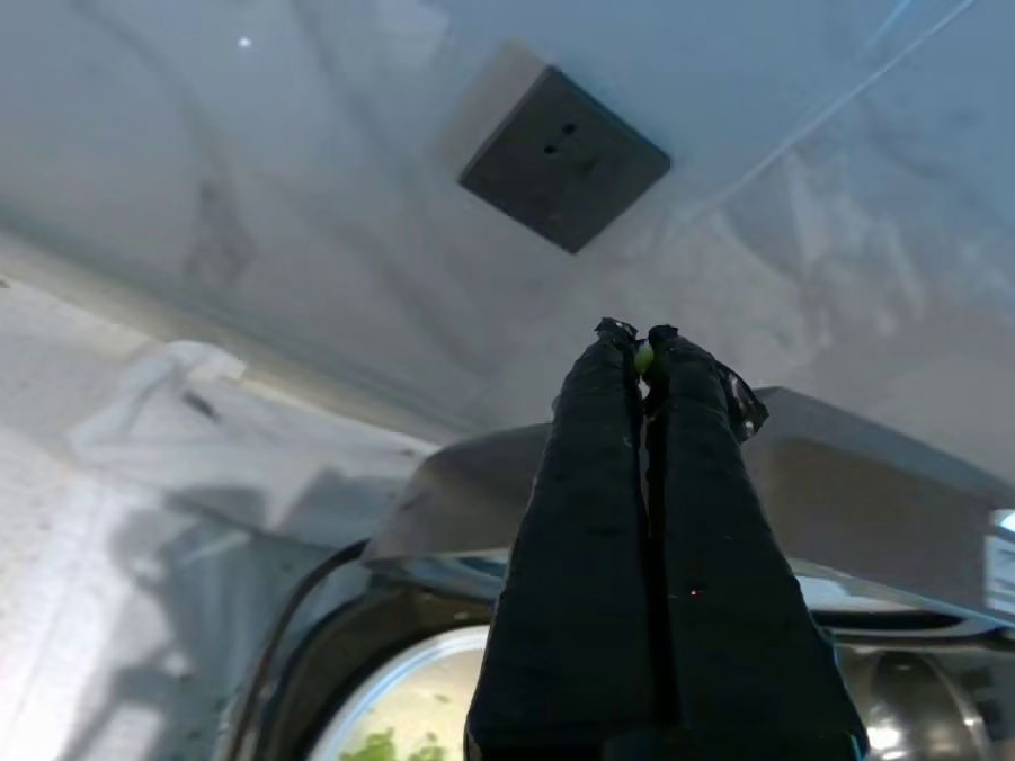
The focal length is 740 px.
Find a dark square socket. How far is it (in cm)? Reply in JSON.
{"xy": [563, 159], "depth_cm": 42.1}
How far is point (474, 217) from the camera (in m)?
0.47
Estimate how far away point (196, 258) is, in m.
0.50
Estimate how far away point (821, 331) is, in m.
0.54
